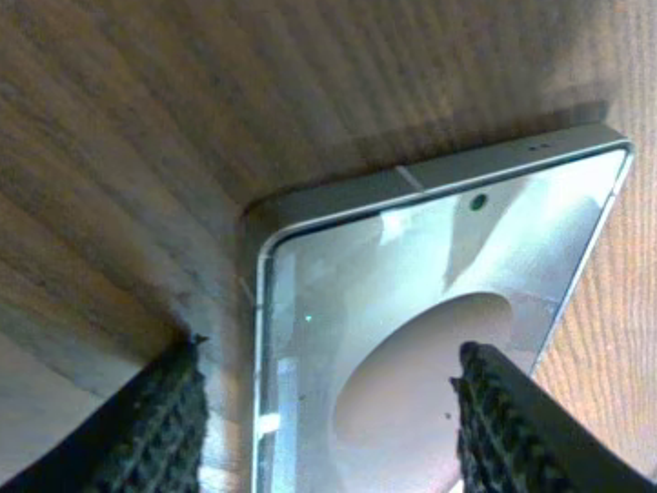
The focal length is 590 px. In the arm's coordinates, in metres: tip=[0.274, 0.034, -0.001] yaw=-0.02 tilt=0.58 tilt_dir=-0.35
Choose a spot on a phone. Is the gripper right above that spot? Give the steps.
Phone: pixel (428, 275)
Going straight down, the gripper lands at: (313, 343)
Gap right in the picture ≈ 0.023 m
Gap up in the picture ≈ 0.005 m
Picture right, in the arm's axes = (cos(yaw), sin(yaw)) = (cos(-0.02), sin(-0.02)) = (1.000, -0.020)
Picture up, in the arm's axes = (-sin(yaw), cos(yaw)) = (0.020, 1.000)
Move = gap right × picture right + gap up × picture up = 0.023 × (1.000, -0.020) + 0.005 × (0.020, 1.000) = (0.023, 0.005) m
Target = tip + move = (0.274, 0.034) + (0.023, 0.005) = (0.297, 0.039) m
Distance to move = √(0.023² + 0.005²) = 0.024 m
Lined up (within 0.02 m)? 0.024 ≥ 0.02, so no
